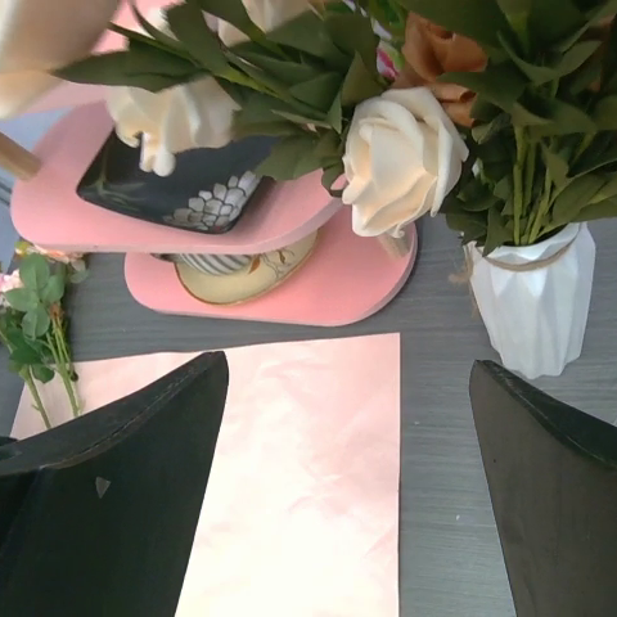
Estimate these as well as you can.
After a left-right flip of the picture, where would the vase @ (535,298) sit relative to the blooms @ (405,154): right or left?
left
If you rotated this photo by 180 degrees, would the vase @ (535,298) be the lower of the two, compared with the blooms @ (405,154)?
no
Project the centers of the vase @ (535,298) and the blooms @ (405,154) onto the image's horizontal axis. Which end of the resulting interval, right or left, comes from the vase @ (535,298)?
right
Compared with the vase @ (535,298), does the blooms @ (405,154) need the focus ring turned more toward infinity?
no
